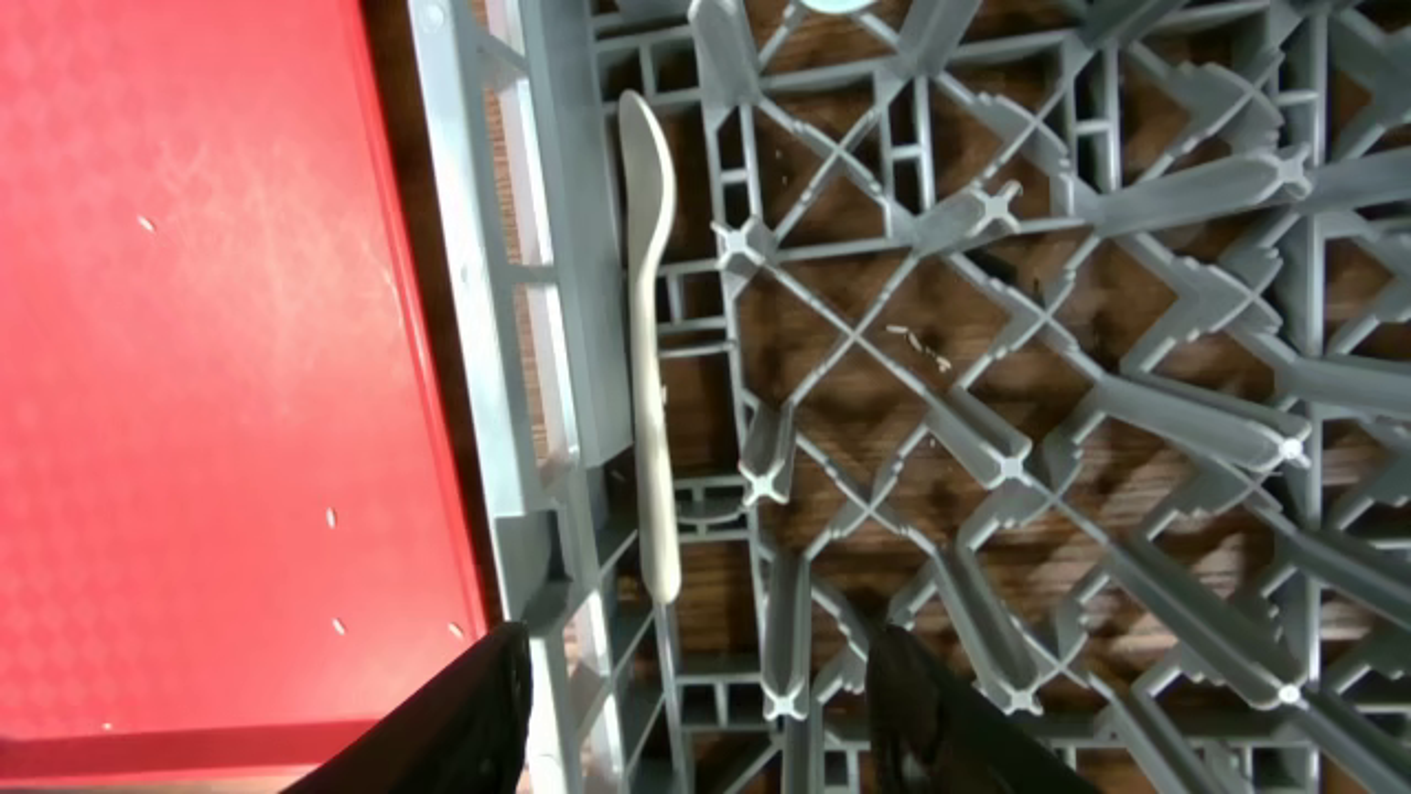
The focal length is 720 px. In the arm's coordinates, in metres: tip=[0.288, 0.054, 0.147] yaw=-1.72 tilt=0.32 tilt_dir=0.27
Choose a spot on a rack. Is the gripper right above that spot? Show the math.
Rack: at (995, 442)
Going straight down, the gripper lands at: (737, 514)
Offset right in the image ~ 0.055 m
Offset up in the image ~ 0.016 m
Image right, in the arm's axes = (cos(yaw), sin(yaw)) = (cos(-1.72), sin(-1.72)) = (-0.149, -0.989)
Image up, in the arm's axes = (-sin(yaw), cos(yaw)) = (0.989, -0.149)
Move = offset right * image right + offset up * image up = 0.055 * (-0.149, -0.989) + 0.016 * (0.989, -0.149) = (0.008, -0.057) m
Target = tip + move = (0.288, 0.054) + (0.008, -0.057) = (0.296, -0.003) m
Length of the move = sqrt(0.008**2 + (-0.057)**2) = 0.058 m
Lined up (within 0.02 m)? 0.058 >= 0.02, so no
